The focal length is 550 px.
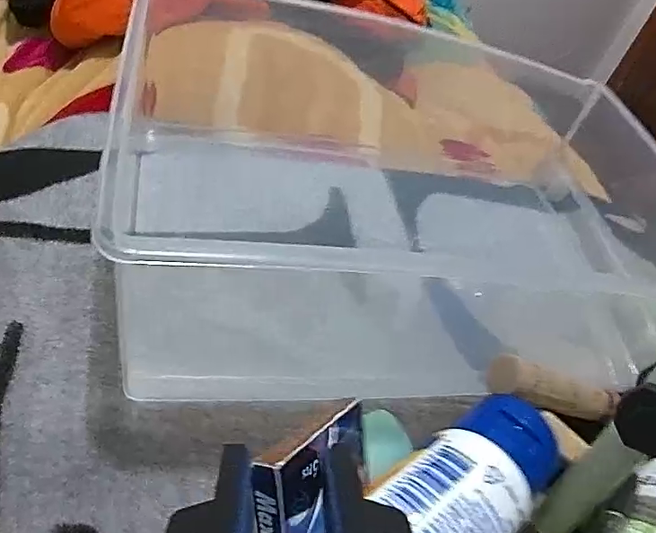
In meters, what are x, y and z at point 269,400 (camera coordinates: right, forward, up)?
(-0.018, 0.168, -0.042)

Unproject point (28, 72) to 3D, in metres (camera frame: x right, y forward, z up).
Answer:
(-0.289, 0.462, 0.199)

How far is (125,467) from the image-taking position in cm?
14.0

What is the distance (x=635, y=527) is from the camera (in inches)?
5.80

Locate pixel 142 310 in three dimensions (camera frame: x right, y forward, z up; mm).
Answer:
(-44, 126, -10)

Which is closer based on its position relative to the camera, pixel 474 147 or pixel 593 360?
pixel 593 360

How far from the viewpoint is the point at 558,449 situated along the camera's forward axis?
158mm

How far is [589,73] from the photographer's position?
231.0 centimetres

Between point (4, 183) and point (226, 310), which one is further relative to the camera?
point (4, 183)

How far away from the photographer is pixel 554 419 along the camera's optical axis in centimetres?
17.8

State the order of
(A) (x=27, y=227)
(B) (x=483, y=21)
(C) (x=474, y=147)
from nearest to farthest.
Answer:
(A) (x=27, y=227), (C) (x=474, y=147), (B) (x=483, y=21)

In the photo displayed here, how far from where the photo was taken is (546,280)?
142 millimetres

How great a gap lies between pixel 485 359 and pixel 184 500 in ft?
0.350

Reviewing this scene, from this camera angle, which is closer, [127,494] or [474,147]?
[127,494]

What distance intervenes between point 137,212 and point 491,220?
0.177 metres

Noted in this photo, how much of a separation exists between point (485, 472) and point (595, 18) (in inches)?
98.90

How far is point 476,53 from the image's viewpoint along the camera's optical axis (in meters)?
0.256

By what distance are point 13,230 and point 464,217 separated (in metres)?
0.208

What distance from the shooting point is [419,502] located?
0.439ft

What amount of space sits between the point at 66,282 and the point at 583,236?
267 millimetres

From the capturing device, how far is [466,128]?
29.0 centimetres

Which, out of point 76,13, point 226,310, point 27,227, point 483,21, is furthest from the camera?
point 483,21

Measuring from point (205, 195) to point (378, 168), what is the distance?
95mm
